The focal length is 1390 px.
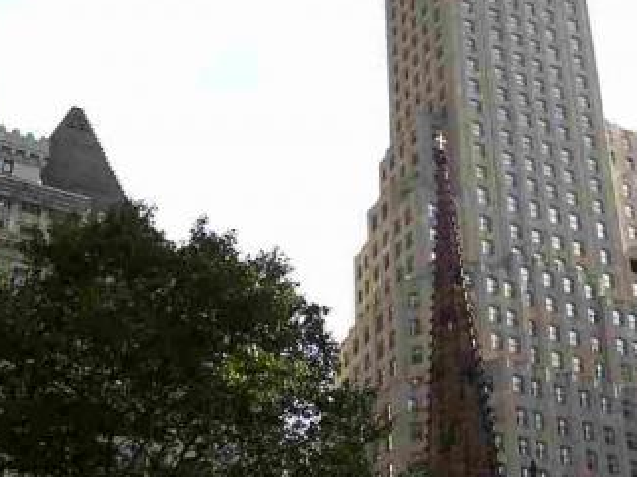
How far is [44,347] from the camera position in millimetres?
30853

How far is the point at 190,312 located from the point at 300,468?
14.6 feet

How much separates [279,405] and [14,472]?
254 inches

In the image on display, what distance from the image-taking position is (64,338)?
30634 mm

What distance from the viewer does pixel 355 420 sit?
32986 mm

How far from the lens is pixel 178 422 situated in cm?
3089

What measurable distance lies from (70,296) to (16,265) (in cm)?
5002

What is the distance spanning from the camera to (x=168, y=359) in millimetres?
31142

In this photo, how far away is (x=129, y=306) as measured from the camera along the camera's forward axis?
103 ft

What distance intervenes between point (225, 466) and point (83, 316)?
4.61 metres

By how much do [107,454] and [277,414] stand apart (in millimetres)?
3951

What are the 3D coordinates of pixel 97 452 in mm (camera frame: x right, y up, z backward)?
(-4718, -4577, -30225)

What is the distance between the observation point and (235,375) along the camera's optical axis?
31.5 m

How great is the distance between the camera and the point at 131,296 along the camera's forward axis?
103ft

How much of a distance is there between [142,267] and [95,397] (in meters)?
3.90

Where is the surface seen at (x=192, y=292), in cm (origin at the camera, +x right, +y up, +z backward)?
(-293, -126, -3260)

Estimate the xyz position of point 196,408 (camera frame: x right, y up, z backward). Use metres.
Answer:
(-2.66, -3.73, -30.72)

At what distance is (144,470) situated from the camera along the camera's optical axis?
30.5 metres
